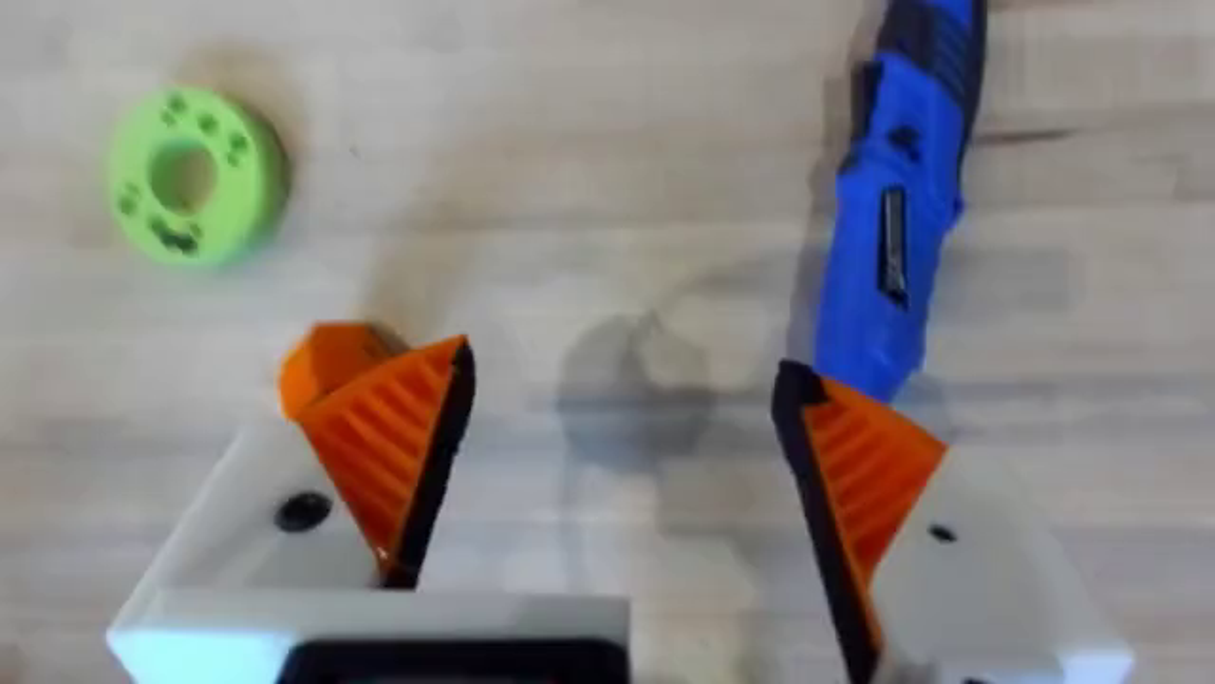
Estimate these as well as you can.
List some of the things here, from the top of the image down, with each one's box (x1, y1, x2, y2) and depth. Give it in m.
blue electric screwdriver: [814, 0, 987, 401], 0.293 m
green ring: [108, 87, 287, 266], 0.348 m

